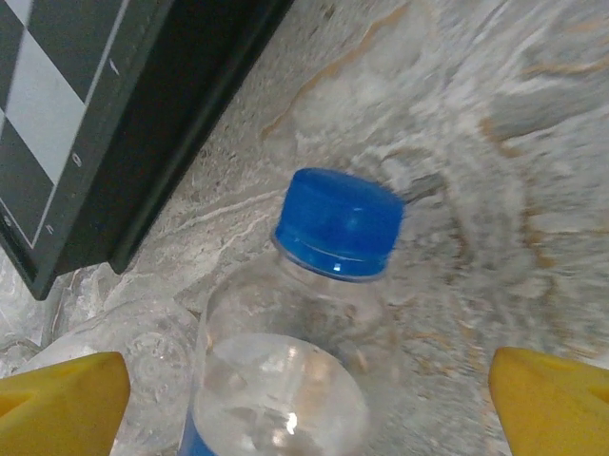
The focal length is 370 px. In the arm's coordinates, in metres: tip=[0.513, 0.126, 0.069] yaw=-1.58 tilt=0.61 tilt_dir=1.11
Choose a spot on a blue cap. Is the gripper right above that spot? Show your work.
Blue cap: at (341, 220)
Spot straight below the gripper: (376, 308)
Error right in the picture ~ 0.009 m (measured parallel to the ground, though from here the point appears left of the landing spot)
Error up in the picture ~ 0.039 m
Picture right, in the arm's axes = (cos(yaw), sin(yaw)) = (cos(-1.58), sin(-1.58)) = (-0.009, -1.000)
Picture up, in the arm's axes = (-sin(yaw), cos(yaw)) = (1.000, -0.009)
Move = error right * picture right + error up * picture up = 0.009 * (-0.009, -1.000) + 0.039 * (1.000, -0.009) = (0.039, -0.009) m
New position = tip + move = (0.513, 0.126) + (0.039, -0.009) = (0.552, 0.117) m
Length of the move = sqrt(0.039**2 + (-0.009)**2) = 0.040 m
Lined up (within 0.02 m)? 0.040 >= 0.02, so no
